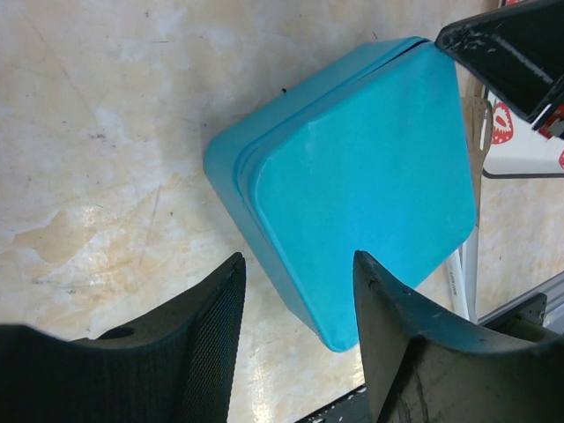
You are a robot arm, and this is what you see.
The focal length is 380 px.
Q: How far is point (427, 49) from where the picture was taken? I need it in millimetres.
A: I'd say 253 millimetres.
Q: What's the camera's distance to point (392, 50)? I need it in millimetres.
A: Roughly 254 millimetres.
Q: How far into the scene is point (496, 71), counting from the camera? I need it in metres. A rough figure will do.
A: Looks like 0.21 metres.
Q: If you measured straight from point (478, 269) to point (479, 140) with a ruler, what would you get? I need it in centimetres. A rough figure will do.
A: Estimated: 19 centimetres.
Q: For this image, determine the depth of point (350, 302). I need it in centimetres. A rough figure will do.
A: 29 centimetres or so.
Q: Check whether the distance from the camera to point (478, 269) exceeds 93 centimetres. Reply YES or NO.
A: NO
